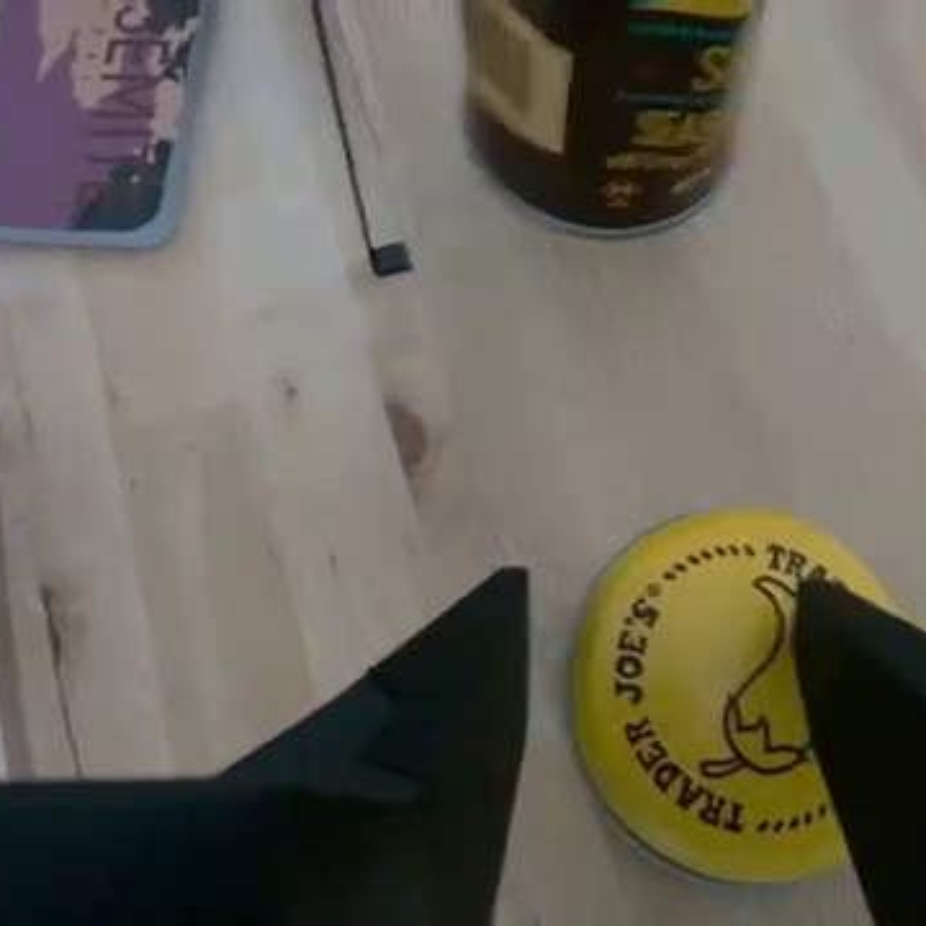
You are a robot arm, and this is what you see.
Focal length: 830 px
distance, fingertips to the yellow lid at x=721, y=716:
1.8 cm.
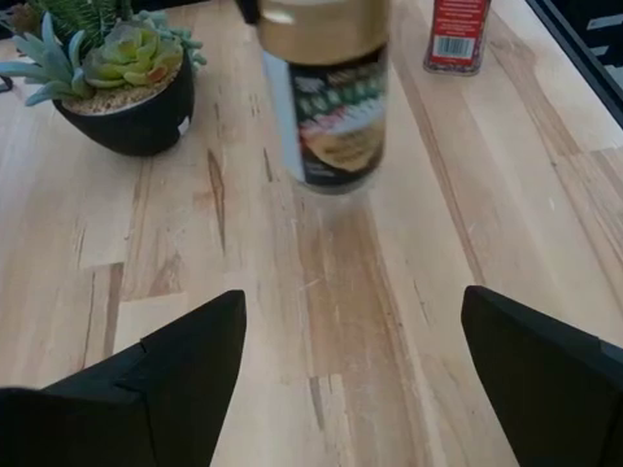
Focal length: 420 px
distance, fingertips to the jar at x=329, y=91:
10.8 cm.
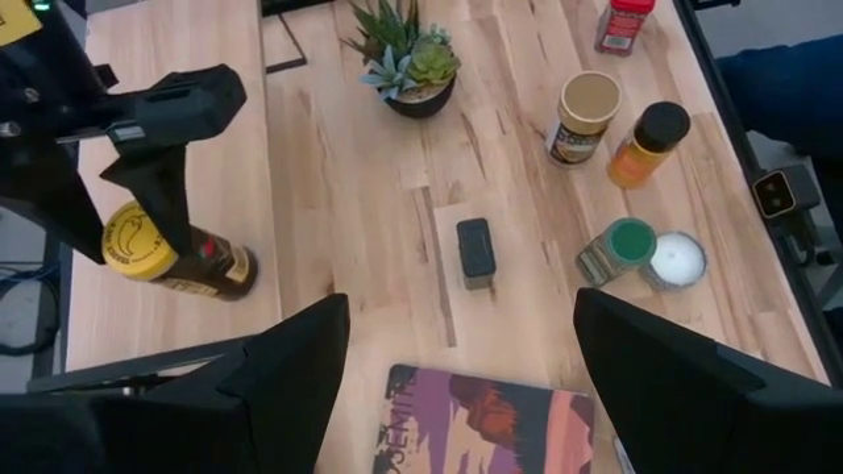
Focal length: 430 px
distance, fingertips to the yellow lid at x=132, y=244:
23.7 cm.
